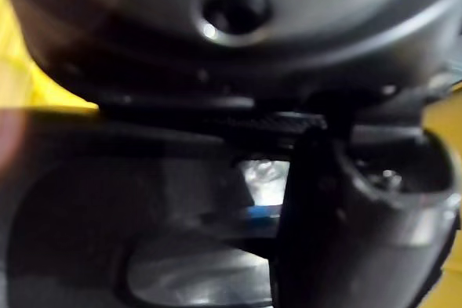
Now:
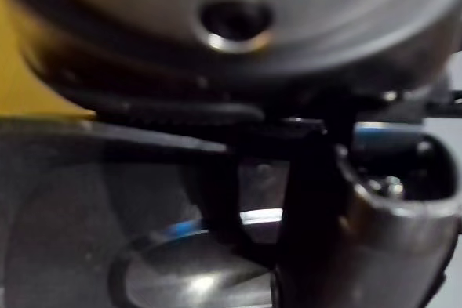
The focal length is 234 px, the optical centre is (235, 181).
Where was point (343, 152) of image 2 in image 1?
on the gripper
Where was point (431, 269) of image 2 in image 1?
on the gripper
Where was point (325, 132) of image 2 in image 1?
on the gripper
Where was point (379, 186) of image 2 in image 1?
on the gripper
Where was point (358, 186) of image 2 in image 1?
on the gripper
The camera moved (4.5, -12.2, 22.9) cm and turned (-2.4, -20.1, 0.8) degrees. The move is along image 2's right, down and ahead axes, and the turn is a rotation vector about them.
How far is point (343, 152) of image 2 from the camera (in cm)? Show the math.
Same point in image 1: it moves with the camera, so can't triangulate
Estimated depth: about 5.0 cm
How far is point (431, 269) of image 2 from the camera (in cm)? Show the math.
Same point in image 1: it moves with the camera, so can't triangulate
Estimated depth: about 4.4 cm
